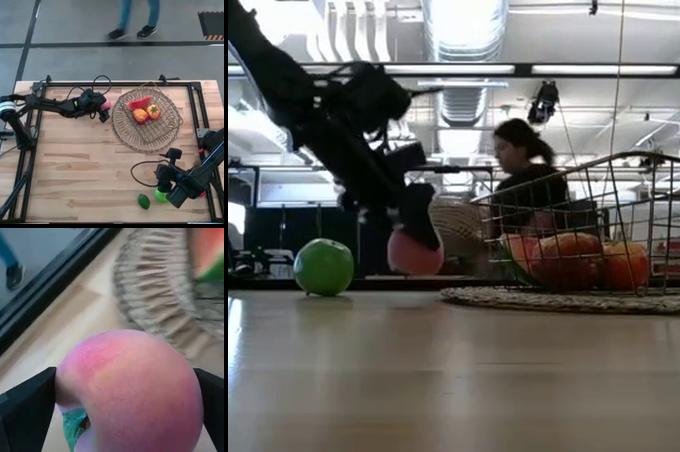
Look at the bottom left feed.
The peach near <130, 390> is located 0.033m from the end effector's fingertips.
